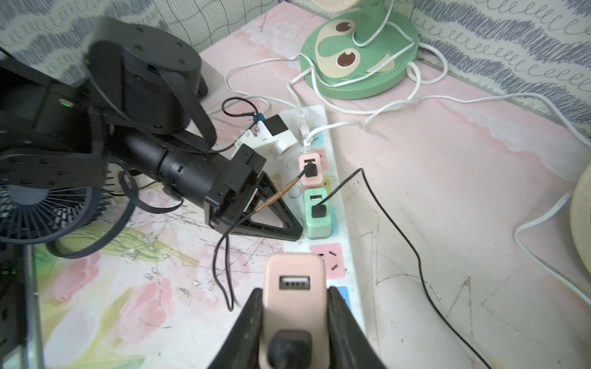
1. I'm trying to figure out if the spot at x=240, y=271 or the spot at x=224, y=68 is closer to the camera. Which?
The spot at x=240, y=271 is in front.
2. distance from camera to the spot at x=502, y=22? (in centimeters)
I'd estimate 30.2 centimetres.
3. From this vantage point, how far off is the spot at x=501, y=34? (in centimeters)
Depth: 31.0 centimetres.
